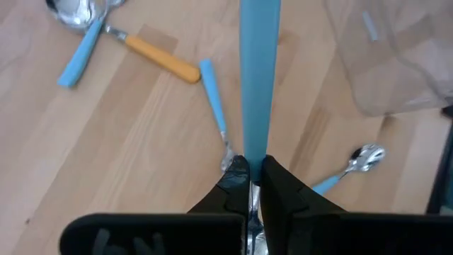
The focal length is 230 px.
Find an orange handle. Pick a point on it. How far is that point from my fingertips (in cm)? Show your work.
Where the fingertips would meet: pixel (249, 169), depth ≈ 11.0 cm
Orange handle: pixel (177, 66), depth ≈ 27.3 cm
Ahead = object depth − fingertip depth = 27.3 − 11.0 = 16.3 cm
Right of the fingertips ≈ -7.1 cm
Down from the fingertips ≈ -9.4 cm
Total distance = √(ahead² + right² + down²) = √(16.3² + (-7.1)² + (-9.4)²) = 20.1 cm
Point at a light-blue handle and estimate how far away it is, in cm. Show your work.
Location: (207, 67)
Edge pixels: (205, 59), (220, 130)
Apparent size = √((220 − 205)² + (130 − 59)²) = 73 px
Physical size ≈ 8.7 cm
Distance = focal length × physical size ÷ apparent size = 230 × 8.7 ÷ 73 = 27.4 cm
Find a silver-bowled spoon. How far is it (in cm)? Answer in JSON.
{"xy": [369, 155], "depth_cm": 27.5}
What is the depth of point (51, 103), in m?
0.257
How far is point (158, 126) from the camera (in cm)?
26.6
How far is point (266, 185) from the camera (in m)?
0.081
